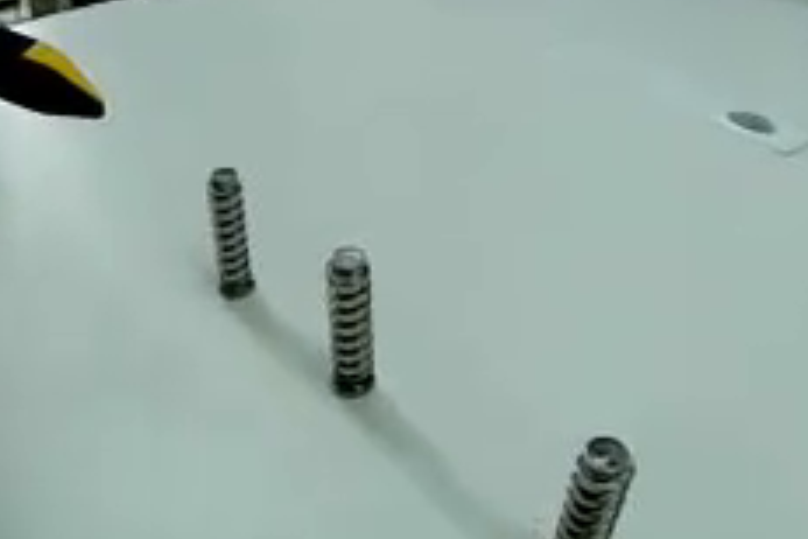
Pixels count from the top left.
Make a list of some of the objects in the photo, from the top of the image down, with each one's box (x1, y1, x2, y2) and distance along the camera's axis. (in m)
metal spring: [206, 168, 255, 301]; 0.297 m
metal spring: [325, 245, 374, 399]; 0.246 m

